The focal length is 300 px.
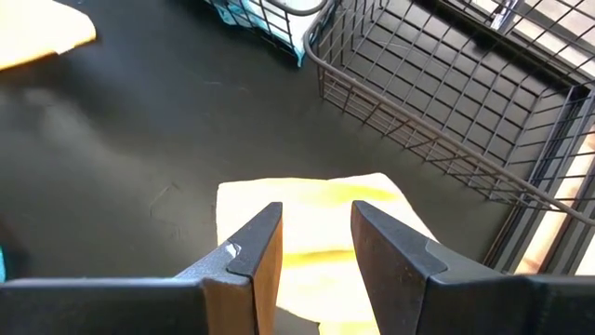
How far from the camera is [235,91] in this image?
1.218ft

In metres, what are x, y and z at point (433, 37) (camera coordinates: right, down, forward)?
(0.178, -0.165, 0.390)

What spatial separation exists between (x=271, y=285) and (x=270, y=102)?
0.312m

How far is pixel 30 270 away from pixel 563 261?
57.7 cm

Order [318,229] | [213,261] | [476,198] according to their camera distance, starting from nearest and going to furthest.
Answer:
[213,261]
[318,229]
[476,198]

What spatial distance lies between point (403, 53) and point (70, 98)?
417mm

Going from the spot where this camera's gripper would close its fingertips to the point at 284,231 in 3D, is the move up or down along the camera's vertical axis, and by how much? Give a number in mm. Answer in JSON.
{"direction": "down", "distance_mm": 49}

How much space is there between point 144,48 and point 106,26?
0.061m

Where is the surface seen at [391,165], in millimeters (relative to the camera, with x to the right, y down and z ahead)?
(113, -1, 358)

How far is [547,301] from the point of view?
0.036 m

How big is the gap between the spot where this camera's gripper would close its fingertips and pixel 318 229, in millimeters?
211

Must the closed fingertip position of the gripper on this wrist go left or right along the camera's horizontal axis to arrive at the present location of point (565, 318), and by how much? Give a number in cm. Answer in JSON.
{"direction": "right", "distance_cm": 2.2}

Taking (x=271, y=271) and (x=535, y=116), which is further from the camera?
(x=535, y=116)

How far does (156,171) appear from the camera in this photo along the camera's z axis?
13.71 inches

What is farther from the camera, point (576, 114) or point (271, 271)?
point (576, 114)

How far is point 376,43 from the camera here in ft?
1.267

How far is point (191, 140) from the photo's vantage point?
35.7cm

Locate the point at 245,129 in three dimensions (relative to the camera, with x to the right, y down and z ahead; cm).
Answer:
(-5.9, -4.3, 36.2)

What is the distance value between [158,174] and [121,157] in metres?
0.049

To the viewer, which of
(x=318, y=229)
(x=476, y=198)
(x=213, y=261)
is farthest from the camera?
(x=476, y=198)

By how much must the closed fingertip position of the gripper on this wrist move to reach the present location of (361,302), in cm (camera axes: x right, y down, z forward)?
(5.2, 11.1, 17.8)

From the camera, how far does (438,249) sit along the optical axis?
7.0 centimetres

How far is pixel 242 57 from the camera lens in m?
0.381

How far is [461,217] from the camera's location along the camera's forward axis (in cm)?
34.8

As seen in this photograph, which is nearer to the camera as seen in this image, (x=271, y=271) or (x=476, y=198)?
(x=271, y=271)

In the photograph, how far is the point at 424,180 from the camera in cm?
35.5

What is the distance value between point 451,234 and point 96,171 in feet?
1.354
